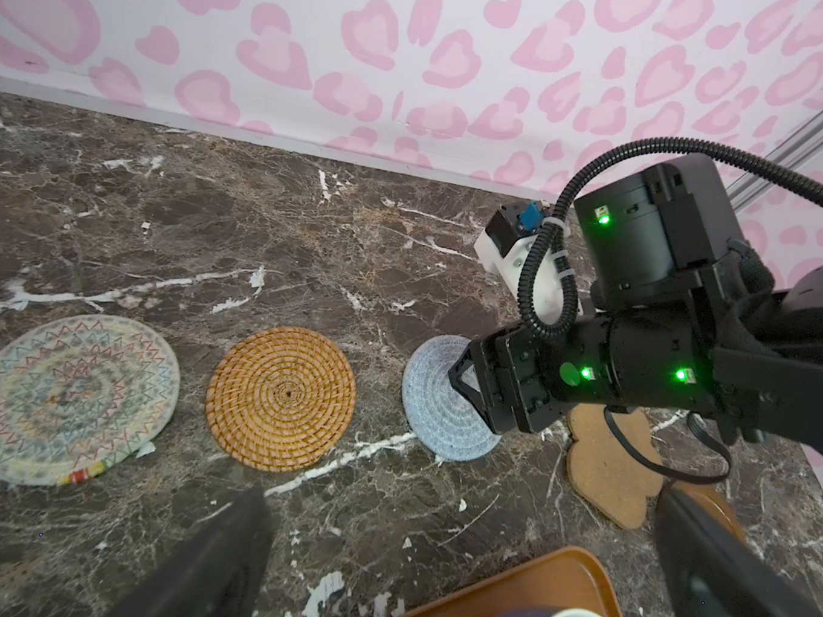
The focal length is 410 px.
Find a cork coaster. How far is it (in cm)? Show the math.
Pixel: (279, 397)
Edge pixels: (228, 352), (334, 444)
Size in pixels = sqrt((334 - 228)^2 + (444 - 352)^2) = 140 px
Actual size ≈ 10.5 cm
Depth = focal length * actual size / size in pixels = 410 * 10.5 / 140 = 30.8 cm
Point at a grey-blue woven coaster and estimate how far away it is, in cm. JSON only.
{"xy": [445, 420], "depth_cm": 35.7}
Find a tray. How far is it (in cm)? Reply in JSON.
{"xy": [561, 579], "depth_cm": 33.2}
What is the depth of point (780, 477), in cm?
50.4
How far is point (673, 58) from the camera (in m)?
0.48
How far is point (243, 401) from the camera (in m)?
0.30
